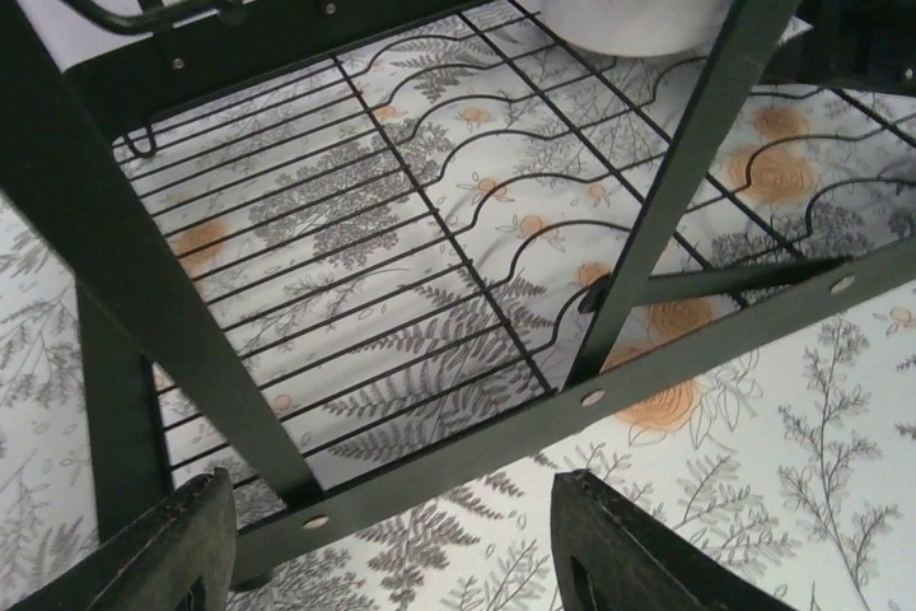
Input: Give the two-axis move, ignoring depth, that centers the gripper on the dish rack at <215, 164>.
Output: Left by 0.110 m, up by 0.005 m.
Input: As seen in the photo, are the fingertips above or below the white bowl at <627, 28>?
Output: Below.
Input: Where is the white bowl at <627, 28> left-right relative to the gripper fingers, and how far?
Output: Right by 0.130 m.
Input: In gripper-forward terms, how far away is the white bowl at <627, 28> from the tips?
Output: Approximately 0.267 m.
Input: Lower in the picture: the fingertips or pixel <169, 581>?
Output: Pixel <169, 581>.
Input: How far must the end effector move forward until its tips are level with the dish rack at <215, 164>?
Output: Approximately 0.278 m.
